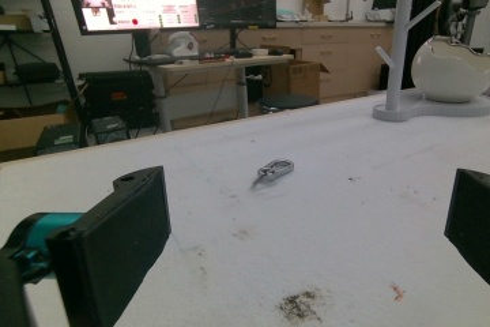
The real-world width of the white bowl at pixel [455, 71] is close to 127 millimetres.
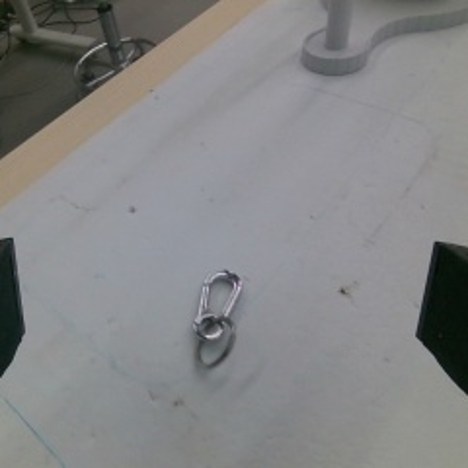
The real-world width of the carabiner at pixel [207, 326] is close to 18 millimetres.
